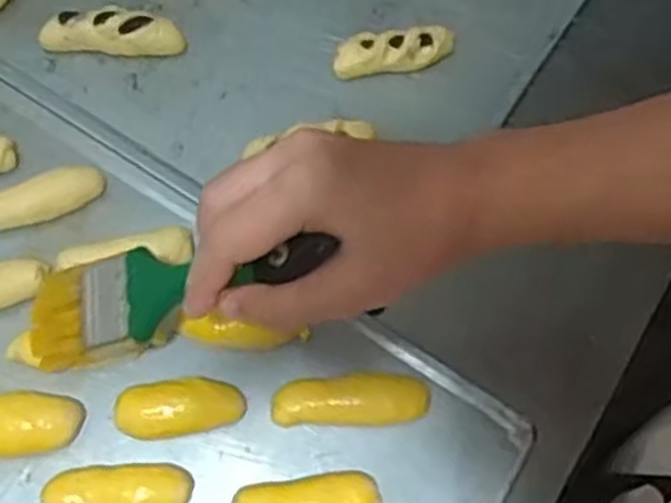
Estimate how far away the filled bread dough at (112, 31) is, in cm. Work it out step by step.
Edges: (39, 32), (186, 41)
True size ≈ 10.0 cm
Size in the image = √((186 - 39)² + (41 - 32)²) = 147 px
Focal length ≈ 880 px
Depth = focal length · true size / size in the image = 880 · 10.0 / 147 = 59.9 cm
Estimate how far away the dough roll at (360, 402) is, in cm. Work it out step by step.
Edges: (271, 400), (430, 400)
True size ≈ 9.0 cm
Size in the image = 430 - 271 = 159 px
Depth = focal length · true size / size in the image = 880 · 9.0 / 159 = 49.8 cm
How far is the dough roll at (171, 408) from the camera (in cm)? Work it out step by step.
Edges: (114, 418), (244, 396)
True size ≈ 7.4 cm
Size in the image = √((244 - 114)² + (418 - 396)²) = 132 px
Depth = focal length · true size / size in the image = 880 · 7.4 / 132 = 49.3 cm
